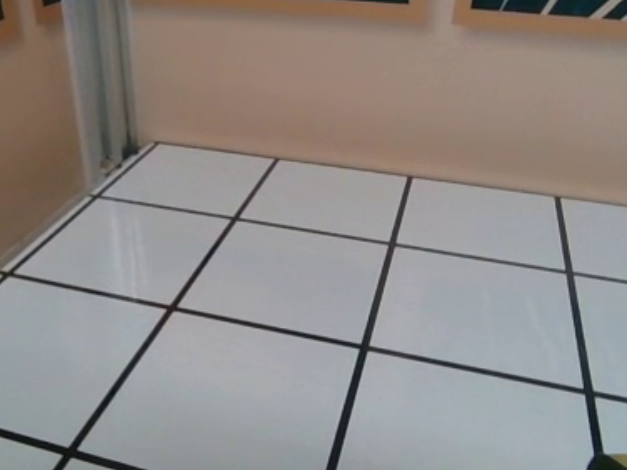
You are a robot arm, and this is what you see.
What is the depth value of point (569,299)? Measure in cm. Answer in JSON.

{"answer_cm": 36.2}

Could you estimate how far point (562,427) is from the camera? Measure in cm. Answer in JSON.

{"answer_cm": 28.0}

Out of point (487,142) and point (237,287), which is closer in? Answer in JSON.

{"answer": "point (237,287)"}

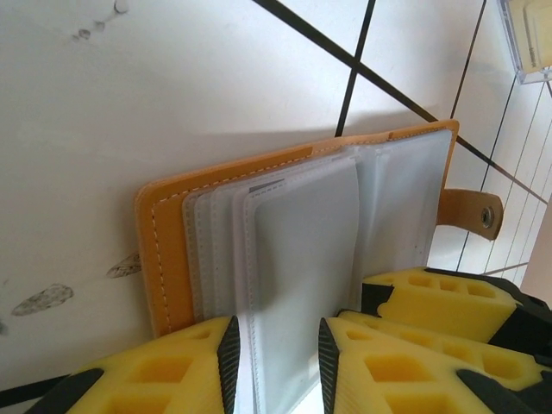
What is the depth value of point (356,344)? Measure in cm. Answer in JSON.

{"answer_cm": 7.3}

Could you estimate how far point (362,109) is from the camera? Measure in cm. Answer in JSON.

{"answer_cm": 13.0}

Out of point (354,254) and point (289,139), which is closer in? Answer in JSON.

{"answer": "point (289,139)"}

